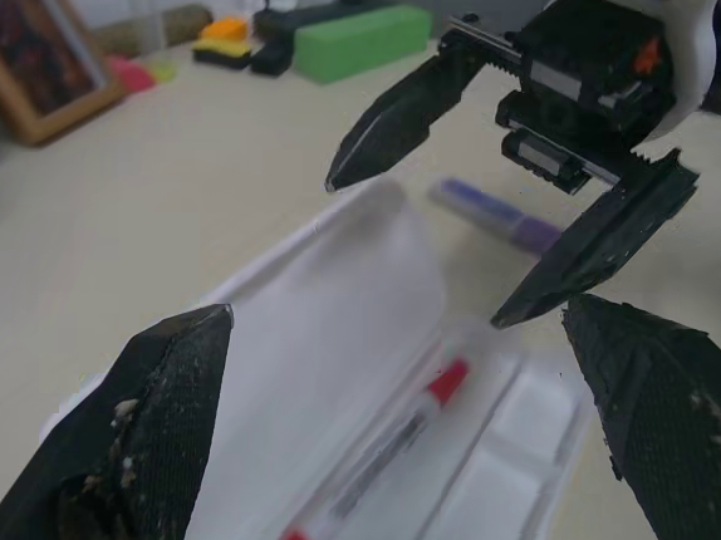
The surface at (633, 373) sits 8 cm from the camera.
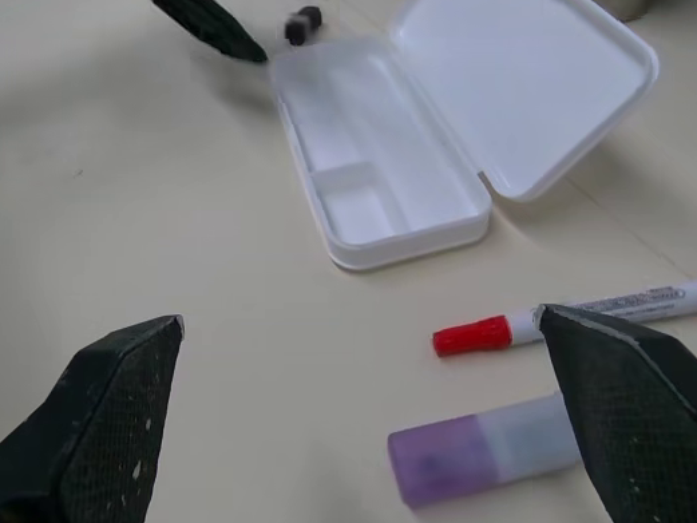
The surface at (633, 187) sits 31 cm from the camera.
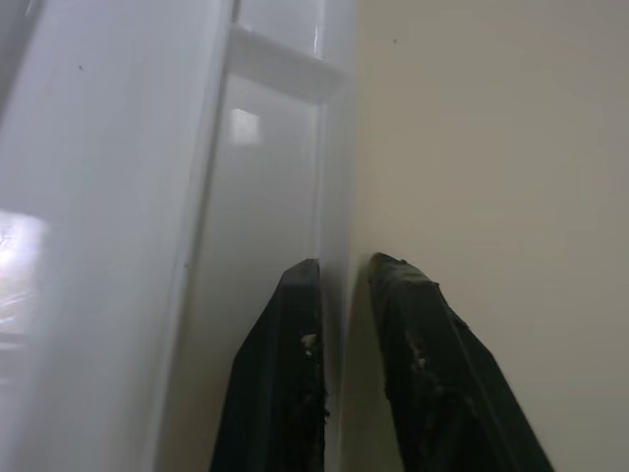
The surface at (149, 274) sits 9 cm from the camera.
